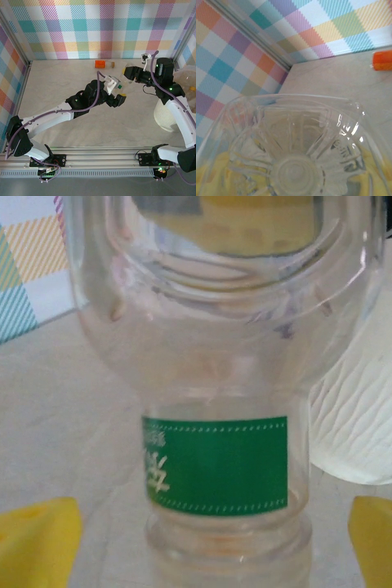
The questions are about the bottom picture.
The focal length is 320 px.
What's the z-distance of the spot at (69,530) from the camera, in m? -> The spot at (69,530) sits about 0.089m away.
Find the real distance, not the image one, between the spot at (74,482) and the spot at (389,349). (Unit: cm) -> approx 36.4cm
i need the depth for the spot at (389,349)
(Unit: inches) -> Approximately 10.2in.
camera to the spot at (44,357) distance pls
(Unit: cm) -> Looks like 53.2cm.
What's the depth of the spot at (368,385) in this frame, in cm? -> I'd say 29.5cm.
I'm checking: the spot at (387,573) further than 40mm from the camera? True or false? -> true
